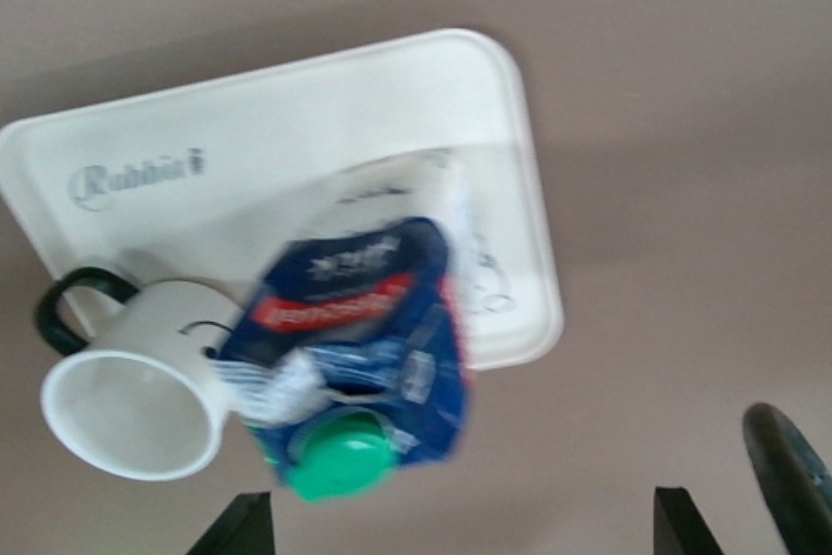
What's the horizontal offset of the green cap at pixel (347, 457) from the tool tip in this view? Answer in inches.

1.5 inches to the left

Work out how far the green cap at pixel (347, 457) is from the camera's viewpoint. Answer in inches.

7.9 inches

